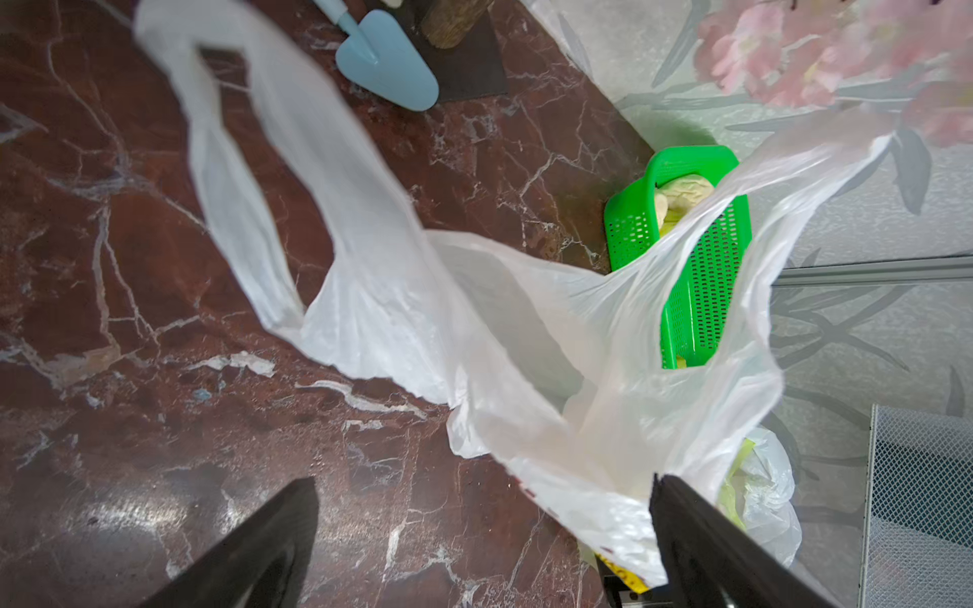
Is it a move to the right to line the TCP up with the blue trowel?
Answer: no
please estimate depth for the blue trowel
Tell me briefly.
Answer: The estimated depth of the blue trowel from the camera is 32 cm.
